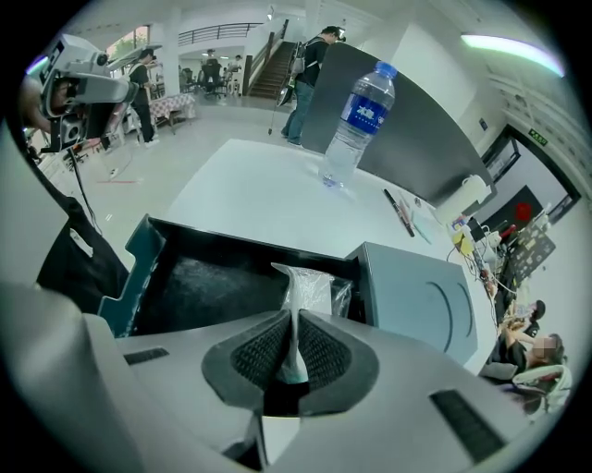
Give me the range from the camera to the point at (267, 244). Looking through the camera, the point at (267, 244) is about 11.7 centimeters away.
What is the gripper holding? A whitish plastic packet
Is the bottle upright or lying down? Upright
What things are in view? Bottle, table, open box, plastic packet, pens, people, stairs
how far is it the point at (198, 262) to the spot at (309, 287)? The point at (198, 262) and the spot at (309, 287) sit about 12.9 centimeters from each other.
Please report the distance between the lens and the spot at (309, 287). From the look of it, the spot at (309, 287) is 12.4 centimeters from the camera.
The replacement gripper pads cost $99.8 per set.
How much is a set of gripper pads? A set of gripper pads costs $99.8.
